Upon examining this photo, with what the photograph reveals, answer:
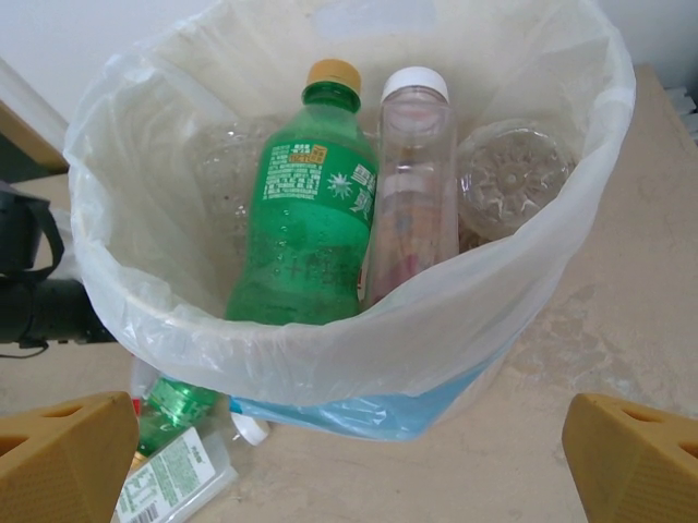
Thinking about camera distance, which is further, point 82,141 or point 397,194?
point 82,141

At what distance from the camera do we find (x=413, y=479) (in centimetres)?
37.8

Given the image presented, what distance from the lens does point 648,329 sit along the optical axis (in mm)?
394

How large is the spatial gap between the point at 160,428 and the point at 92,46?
0.503m

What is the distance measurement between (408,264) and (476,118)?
0.192m

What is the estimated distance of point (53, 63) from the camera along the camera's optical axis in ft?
1.954

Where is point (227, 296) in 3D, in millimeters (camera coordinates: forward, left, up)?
(293, 81, -26)

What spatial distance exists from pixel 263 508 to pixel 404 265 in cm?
32.6

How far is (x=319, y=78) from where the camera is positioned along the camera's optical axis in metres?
0.225

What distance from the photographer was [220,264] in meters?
0.295

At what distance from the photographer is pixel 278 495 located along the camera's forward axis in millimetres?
397

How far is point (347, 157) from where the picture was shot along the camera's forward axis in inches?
7.79

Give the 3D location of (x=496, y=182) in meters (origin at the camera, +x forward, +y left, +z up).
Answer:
(0.212, -0.074, 0.038)

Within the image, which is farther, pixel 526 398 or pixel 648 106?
pixel 648 106

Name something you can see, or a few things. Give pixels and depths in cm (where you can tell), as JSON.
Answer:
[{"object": "thin translucent plastic bag", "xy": [359, 348], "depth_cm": 14.1}, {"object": "clear bottle", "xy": [413, 185]}, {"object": "green bottle", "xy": [300, 217], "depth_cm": 18.8}]

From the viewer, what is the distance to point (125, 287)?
17.0 cm

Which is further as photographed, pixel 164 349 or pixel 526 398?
pixel 526 398

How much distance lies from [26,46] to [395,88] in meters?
0.601
